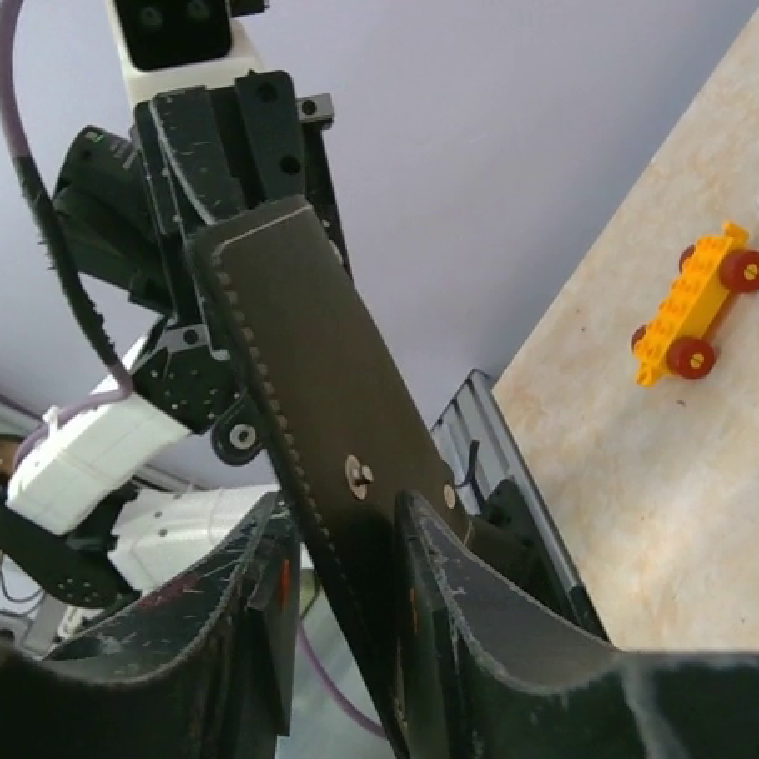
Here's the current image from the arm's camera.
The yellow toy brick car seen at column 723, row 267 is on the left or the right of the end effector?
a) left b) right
b
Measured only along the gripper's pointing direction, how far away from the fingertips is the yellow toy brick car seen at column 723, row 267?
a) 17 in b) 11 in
b
